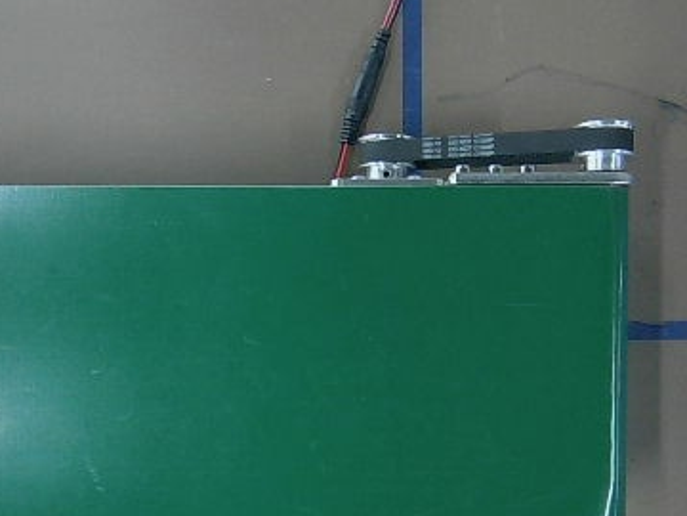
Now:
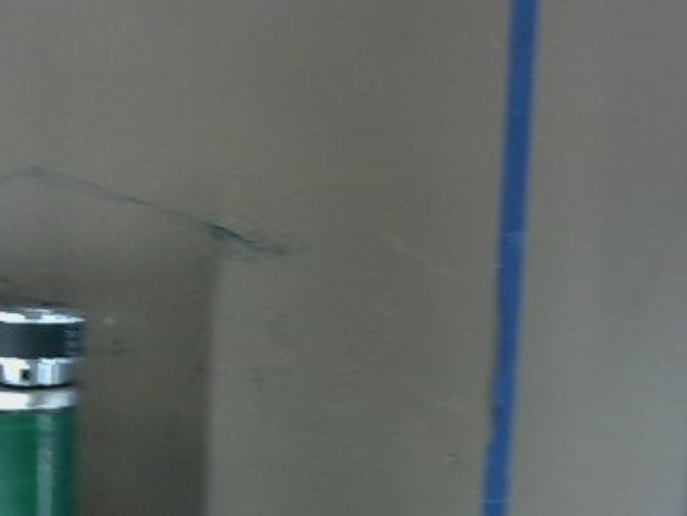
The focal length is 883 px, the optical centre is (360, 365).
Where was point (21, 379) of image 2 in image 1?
[600, 165]
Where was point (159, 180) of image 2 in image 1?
[625, 70]
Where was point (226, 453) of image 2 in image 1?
[674, 264]
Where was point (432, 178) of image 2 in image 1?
out of view
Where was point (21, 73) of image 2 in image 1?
[533, 3]
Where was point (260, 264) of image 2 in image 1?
out of view
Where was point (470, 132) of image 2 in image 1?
out of view
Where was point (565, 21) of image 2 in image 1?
out of view
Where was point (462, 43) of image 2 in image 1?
out of view
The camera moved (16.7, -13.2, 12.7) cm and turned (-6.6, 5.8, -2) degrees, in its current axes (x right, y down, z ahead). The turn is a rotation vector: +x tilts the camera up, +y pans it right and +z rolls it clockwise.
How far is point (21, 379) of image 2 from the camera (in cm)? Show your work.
In image 1: (600, 165)
Lens distortion: small
Without the rotation = (600, 165) rotated by (6.6, -5.8, 2) degrees = (521, 68)
Disparity in x = 521 - 21 = 500 px
Pixels from centre = 521 - 360 = 161 px
Depth = (focal length * move right - pixels from centre * move ahead) / disparity = (883 * 16.7 - 161 * 12.7) / 500 = (14746.1 - 2044.7) / 500 = 12701.4 / 500 = 25.4 cm
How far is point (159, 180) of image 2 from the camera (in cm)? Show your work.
In image 1: (625, 70)
Lens distortion: small
Without the rotation = (625, 70) rotated by (6.6, -5.8, 2) degrees = (552, -30)
Disparity in x = 552 - 159 = 393 px
Pixels from centre = 552 - 360 = 192 px
Depth = (focal length * move right - pixels from centre * move ahead) / disparity = (883 * 16.7 - 192 * 12.7) / 393 = (14746.1 - 2438.4) / 393 = 12307.7 / 393 = 31.3 cm
